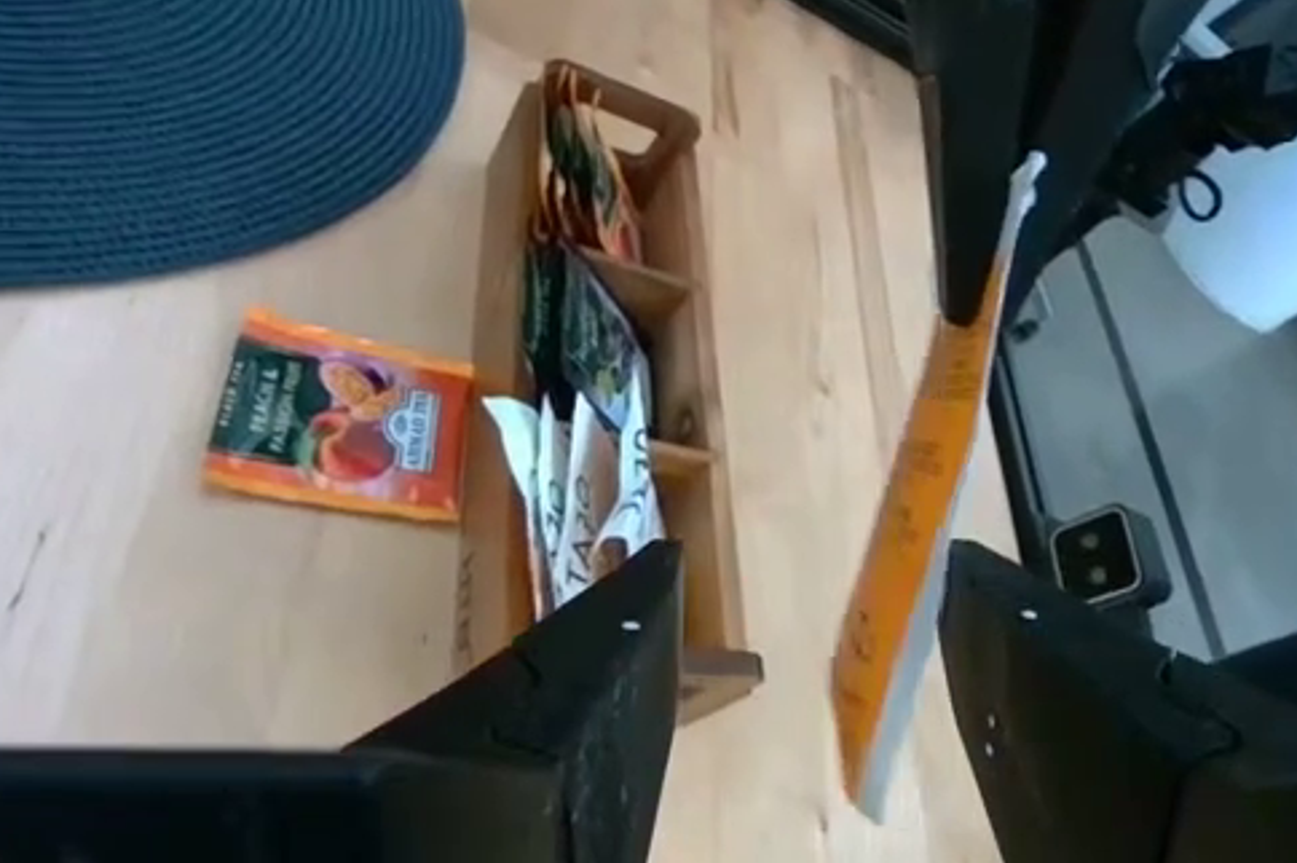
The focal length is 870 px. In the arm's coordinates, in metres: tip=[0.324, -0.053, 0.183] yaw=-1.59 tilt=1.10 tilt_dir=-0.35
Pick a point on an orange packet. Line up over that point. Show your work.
Orange packet: pixel (338, 411)
Where the gripper would land: (408, 846)
Gap right in the image ≈ -0.053 m
Gap up in the image ≈ 0.124 m
Image right, in the arm's axes = (cos(yaw), sin(yaw)) = (cos(-1.59), sin(-1.59)) = (-0.019, -1.000)
Image up, in the arm's axes = (-sin(yaw), cos(yaw)) = (1.000, -0.019)
Move = gap right · image right + gap up · image up = -0.053 · (-0.019, -1.000) + 0.124 · (1.000, -0.019) = (0.125, 0.051) m
Target = tip + move = (0.324, -0.053) + (0.125, 0.051) = (0.449, -0.002) m
Distance to move = √(0.125² + 0.051²) = 0.135 m
Already lined up (within 0.02 m)? 0.135 ≥ 0.02, so no
